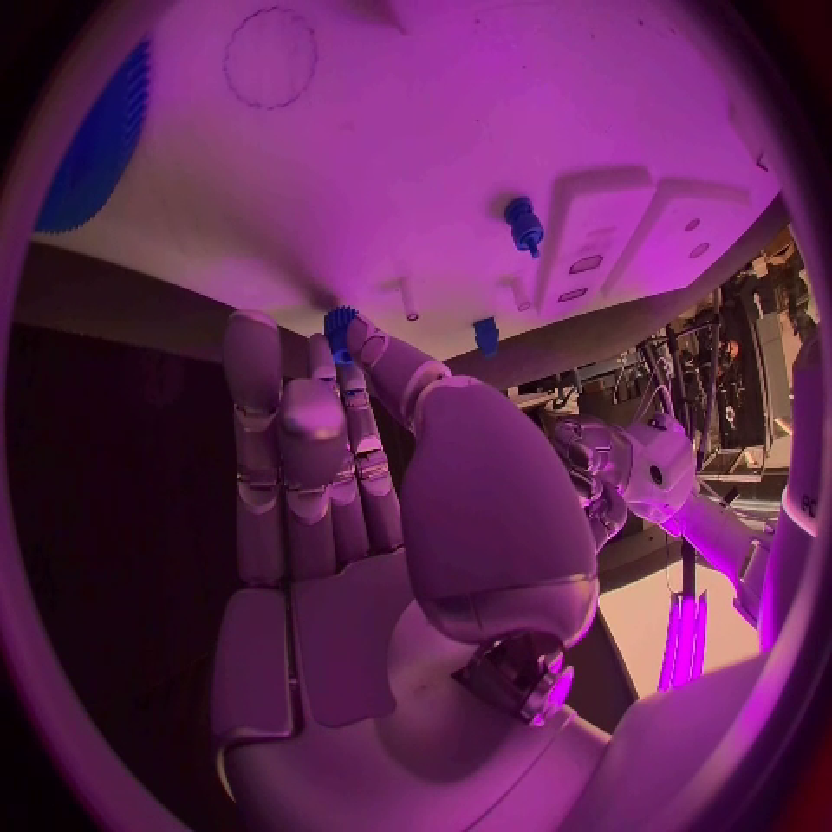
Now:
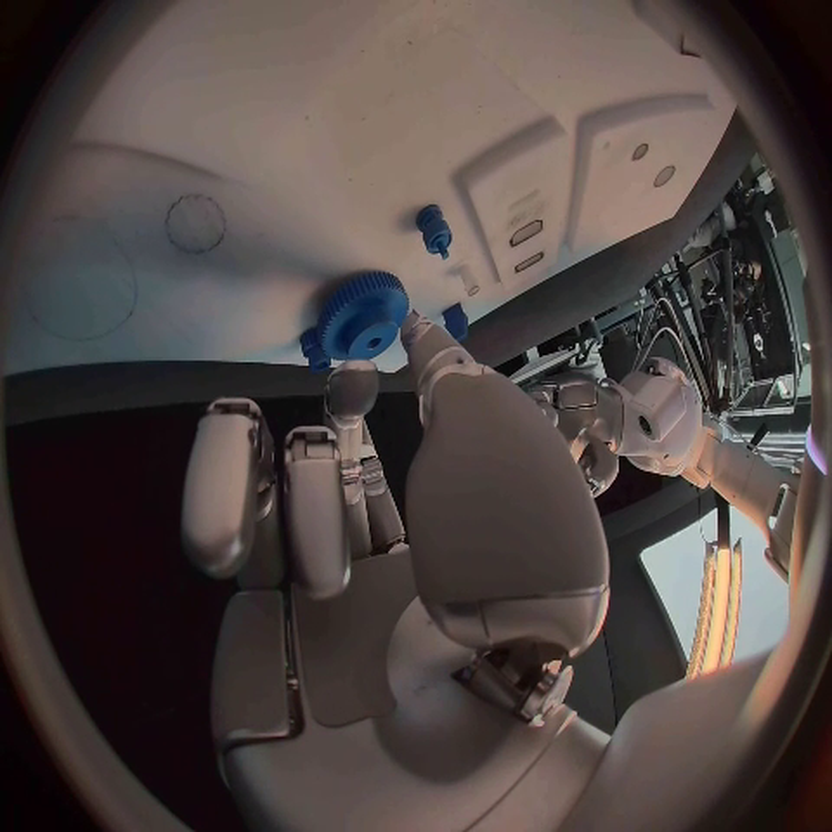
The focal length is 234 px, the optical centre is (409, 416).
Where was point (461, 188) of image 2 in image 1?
[559, 195]
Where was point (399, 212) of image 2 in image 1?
[498, 192]
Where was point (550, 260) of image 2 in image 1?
[587, 299]
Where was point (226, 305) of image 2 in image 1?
[250, 215]
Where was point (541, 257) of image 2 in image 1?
[583, 293]
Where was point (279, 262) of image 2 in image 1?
[347, 180]
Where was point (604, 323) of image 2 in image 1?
[584, 374]
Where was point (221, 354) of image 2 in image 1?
[218, 292]
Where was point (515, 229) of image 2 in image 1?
[580, 257]
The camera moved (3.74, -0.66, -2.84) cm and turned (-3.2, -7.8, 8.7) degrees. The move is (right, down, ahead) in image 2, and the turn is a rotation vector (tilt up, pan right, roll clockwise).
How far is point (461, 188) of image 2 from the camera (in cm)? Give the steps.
Same point in image 1: (559, 195)
Lens distortion: too large to triangulate
Estimated depth: about 8.8 cm
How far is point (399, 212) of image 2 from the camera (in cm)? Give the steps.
Same point in image 1: (498, 192)
Lens distortion: too large to triangulate
Estimated depth: about 9.2 cm
